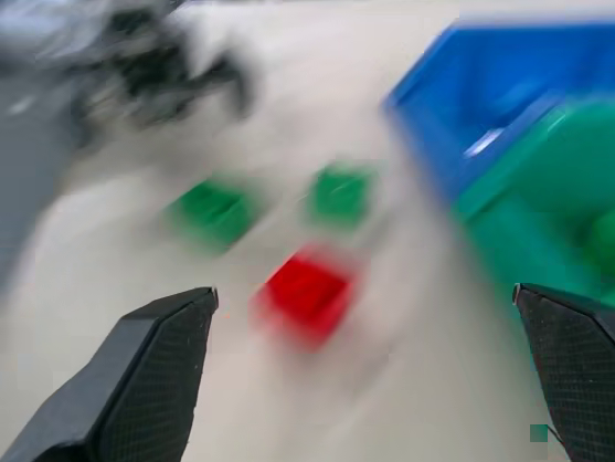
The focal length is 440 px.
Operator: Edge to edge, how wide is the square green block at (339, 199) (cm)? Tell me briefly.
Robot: Measured across, the square green block at (339, 199) comes to 3.5 centimeters.
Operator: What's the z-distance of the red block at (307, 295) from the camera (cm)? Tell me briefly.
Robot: In this image, the depth of the red block at (307, 295) is roughly 19.1 centimeters.
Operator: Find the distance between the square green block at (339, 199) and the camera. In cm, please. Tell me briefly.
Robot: The range from the camera to the square green block at (339, 199) is 25.3 centimeters.
